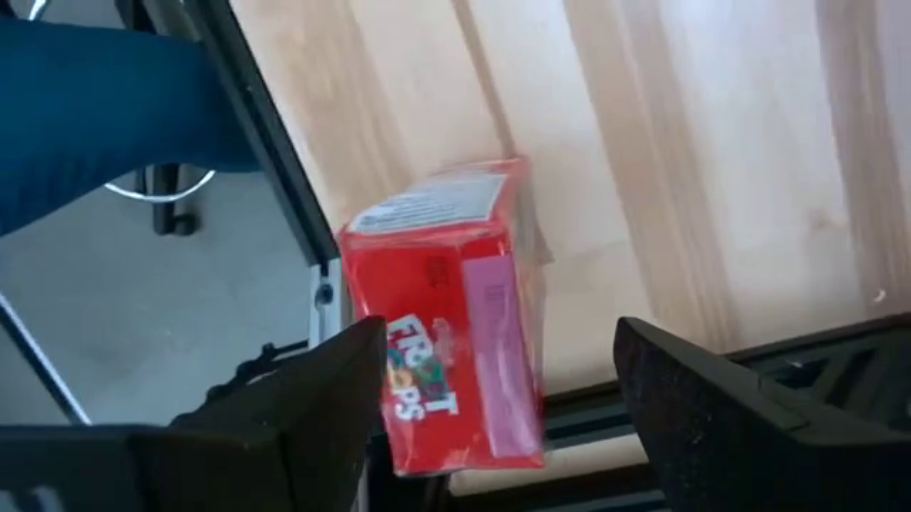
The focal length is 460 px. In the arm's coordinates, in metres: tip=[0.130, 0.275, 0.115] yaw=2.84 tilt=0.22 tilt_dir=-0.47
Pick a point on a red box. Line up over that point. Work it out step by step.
Red box: pixel (443, 361)
Where the gripper would land: (502, 334)
Error right in the picture ≈ -0.014 m
Error up in the picture ≈ -0.009 m
Picture right, in the arm's axes = (cos(yaw), sin(yaw)) = (cos(2.84), sin(2.84)) = (-0.955, 0.297)
Picture up, in the arm's axes = (-sin(yaw), cos(yaw)) = (-0.297, -0.955)
Move = error right × picture right + error up × picture up = -0.014 × (-0.955, 0.297) + (-0.009) × (-0.297, -0.955) = (0.016, 0.004) m
New position = tip + move = (0.130, 0.275) + (0.016, 0.004) = (0.146, 0.279) m
Distance to move = √(0.016² + 0.004²) = 0.016 m
Lined up before the move (within 0.02 m)? 0.016 < 0.02, so yes
